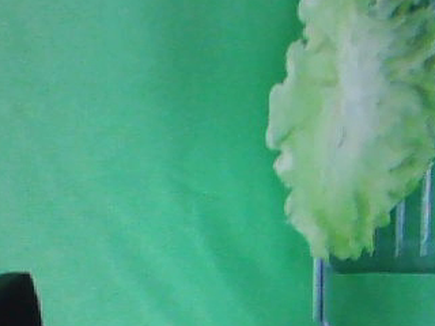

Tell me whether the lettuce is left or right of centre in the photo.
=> right
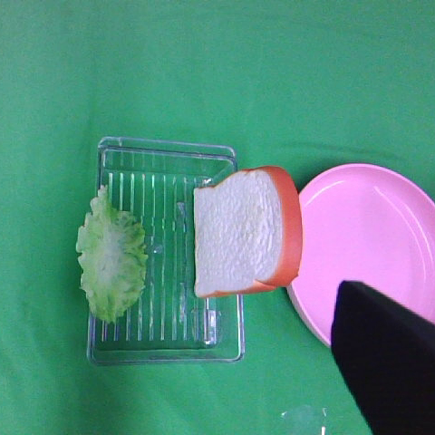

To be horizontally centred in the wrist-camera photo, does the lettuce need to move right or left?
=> right
